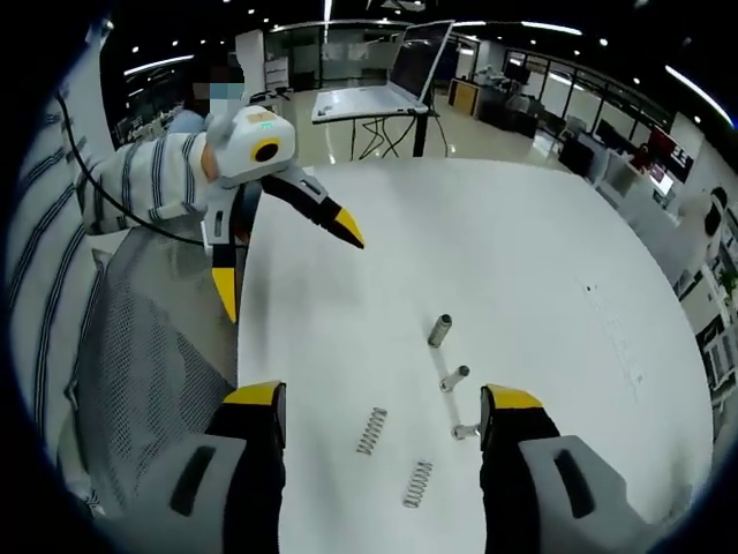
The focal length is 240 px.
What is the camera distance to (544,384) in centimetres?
24.1

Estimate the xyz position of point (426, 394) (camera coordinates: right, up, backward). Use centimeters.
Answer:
(5.1, -12.1, -24.2)

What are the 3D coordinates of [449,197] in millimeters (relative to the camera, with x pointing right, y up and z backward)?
(146, 176, -473)

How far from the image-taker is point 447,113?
144.94 inches

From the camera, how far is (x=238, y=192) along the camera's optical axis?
0.634 feet

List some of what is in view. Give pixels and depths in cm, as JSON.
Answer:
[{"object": "laptop", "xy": [392, 80], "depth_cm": 57.3}, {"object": "pins", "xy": [441, 330], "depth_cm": 24.2}]

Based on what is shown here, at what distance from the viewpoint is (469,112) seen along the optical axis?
143.41 inches

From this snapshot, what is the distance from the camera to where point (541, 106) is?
3199 millimetres

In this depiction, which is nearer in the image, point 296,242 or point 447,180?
point 296,242

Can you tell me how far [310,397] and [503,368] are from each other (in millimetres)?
227

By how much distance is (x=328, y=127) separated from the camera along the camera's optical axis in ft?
9.425

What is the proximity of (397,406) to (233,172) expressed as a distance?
0.908 ft

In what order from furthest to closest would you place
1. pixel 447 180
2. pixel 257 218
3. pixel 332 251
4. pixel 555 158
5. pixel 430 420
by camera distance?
pixel 555 158
pixel 447 180
pixel 257 218
pixel 332 251
pixel 430 420

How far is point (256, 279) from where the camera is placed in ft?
1.074

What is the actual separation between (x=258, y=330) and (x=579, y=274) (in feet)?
1.833

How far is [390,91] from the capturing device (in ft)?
1.853

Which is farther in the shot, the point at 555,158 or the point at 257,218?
the point at 555,158

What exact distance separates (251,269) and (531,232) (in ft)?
1.703
